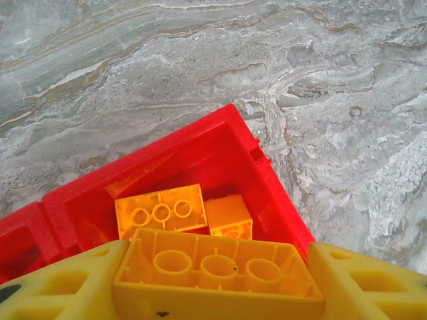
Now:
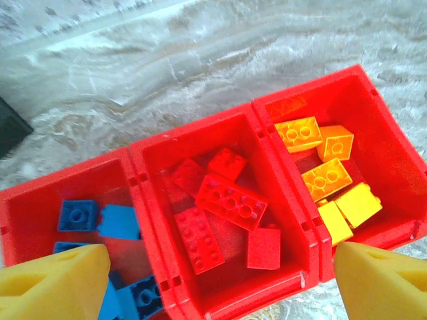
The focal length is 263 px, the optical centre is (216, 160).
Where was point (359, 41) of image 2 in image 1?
[262, 38]
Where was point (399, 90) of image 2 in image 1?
[317, 109]
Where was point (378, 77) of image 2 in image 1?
[289, 91]
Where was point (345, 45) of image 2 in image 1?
[243, 46]
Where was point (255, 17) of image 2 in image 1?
[109, 12]
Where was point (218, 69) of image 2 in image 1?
[52, 103]
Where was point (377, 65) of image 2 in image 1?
[288, 74]
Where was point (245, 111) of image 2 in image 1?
[30, 218]
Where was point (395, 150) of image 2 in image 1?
hidden
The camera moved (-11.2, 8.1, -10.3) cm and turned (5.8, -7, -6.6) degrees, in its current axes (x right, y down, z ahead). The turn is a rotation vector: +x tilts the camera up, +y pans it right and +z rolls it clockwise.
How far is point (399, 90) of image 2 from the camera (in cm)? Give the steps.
Match in image 1: (317, 109)
Lens distortion: small
With the camera's turn undone = (317, 109) rotated by (-5.8, 7, 6.6) degrees = (358, 148)
Shift in y = 148 - 90 = 58 px
Pixels from centre = 148 - 160 = -12 px
Depth = (focal length * move down - pixels from centre * move ahead) / shift = (263 * 8.1 - (-12) * (-10.3)) / 58 = (2130.3 - 123.6) / 58 = 2006.7 / 58 = 34.6 cm
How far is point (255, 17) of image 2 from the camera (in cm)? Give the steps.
Match in image 1: (109, 12)
Lens distortion: small
With the camera's turn undone = (109, 12) rotated by (-5.8, 7, 6.6) degrees = (164, 41)
Shift in x = 164 - 255 = -91 px
Pixels from centre = 164 - 216 = -52 px
Depth = (focal length * move right - pixels from centre * move ahead) / shift = (263 * (-11.2) - (-52) * (-10.3)) / (-91) = (-2945.6 - 535.6) / (-91) = -3481.2 / (-91) = 38.3 cm
